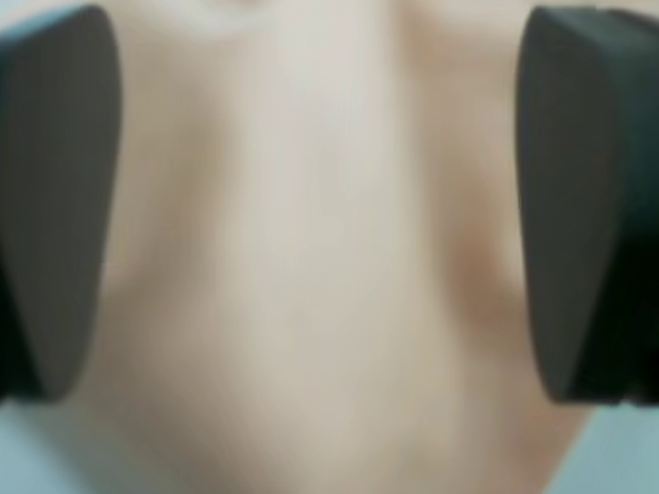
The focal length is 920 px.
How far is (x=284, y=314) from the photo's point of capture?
0.210 m

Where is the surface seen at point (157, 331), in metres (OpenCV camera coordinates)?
(-0.037, 0.017, 0.202)

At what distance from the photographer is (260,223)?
20.9 centimetres

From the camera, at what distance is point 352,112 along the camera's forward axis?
21.8 cm

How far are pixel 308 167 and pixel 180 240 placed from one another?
3.4cm

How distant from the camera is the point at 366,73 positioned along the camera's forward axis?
0.719 feet

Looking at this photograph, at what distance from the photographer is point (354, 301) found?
0.217m

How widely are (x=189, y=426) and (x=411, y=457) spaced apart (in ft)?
0.174

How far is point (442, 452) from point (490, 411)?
0.016 m

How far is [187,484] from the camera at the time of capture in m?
0.207

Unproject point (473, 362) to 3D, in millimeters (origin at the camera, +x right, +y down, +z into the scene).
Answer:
(35, 27, 230)

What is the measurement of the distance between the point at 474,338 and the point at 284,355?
50mm

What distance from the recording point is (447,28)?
227 mm

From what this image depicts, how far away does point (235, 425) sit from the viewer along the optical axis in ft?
0.676

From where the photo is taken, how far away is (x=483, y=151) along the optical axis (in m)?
0.229

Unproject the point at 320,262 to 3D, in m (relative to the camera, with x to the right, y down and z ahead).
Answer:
(-0.002, 0.003, 0.214)
